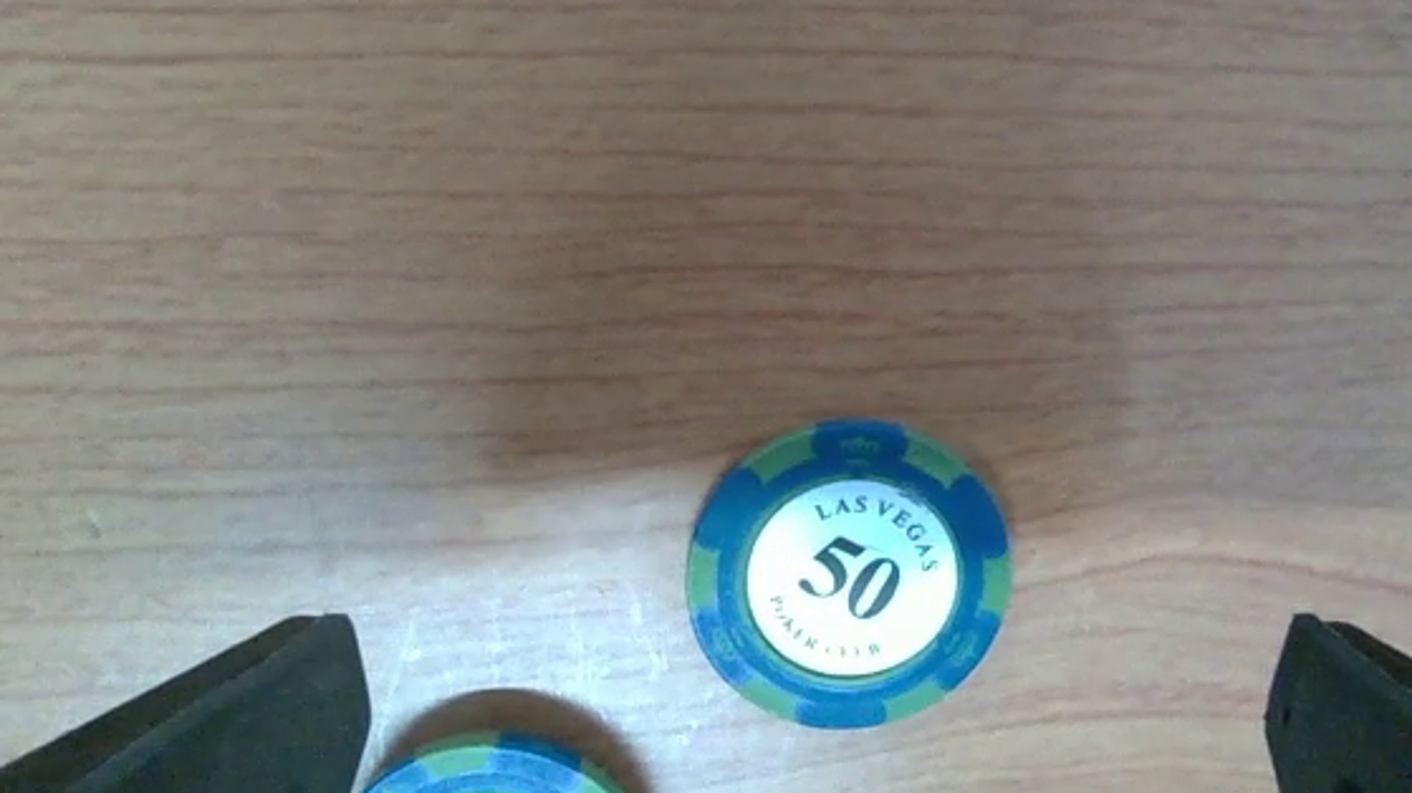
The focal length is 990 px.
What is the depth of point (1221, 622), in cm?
12.8
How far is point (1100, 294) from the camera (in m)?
0.119
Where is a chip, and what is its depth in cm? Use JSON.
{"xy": [849, 551], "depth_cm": 12.0}
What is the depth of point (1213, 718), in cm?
13.1
